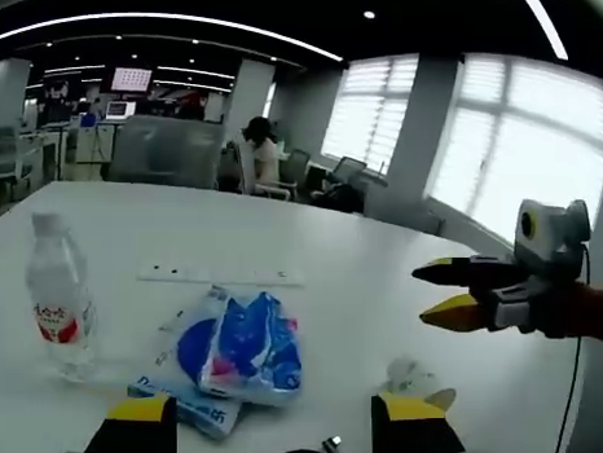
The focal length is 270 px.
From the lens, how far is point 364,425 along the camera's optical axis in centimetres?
23.3

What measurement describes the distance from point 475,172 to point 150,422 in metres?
2.88

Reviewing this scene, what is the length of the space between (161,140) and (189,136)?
12.3 centimetres

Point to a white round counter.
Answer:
(0,421)

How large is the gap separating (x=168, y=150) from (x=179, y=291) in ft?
2.77

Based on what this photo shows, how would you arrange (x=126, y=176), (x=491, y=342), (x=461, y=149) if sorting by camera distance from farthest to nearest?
(x=461, y=149) > (x=126, y=176) > (x=491, y=342)

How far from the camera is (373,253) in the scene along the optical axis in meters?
0.70

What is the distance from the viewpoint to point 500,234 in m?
1.98

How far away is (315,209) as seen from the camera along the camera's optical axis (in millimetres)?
951

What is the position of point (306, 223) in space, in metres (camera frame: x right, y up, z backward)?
(0.013, 0.009, -0.792)

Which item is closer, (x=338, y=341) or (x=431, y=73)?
(x=338, y=341)

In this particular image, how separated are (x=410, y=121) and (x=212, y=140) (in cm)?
277.3

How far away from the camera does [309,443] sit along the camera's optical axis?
202 mm

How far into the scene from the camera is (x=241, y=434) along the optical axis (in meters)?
0.20

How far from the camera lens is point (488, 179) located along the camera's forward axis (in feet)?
6.98

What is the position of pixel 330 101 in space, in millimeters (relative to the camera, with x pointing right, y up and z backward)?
(544, 2321, -4698)

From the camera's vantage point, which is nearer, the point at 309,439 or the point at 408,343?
the point at 309,439

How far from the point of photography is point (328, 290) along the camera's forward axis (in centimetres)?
47.5
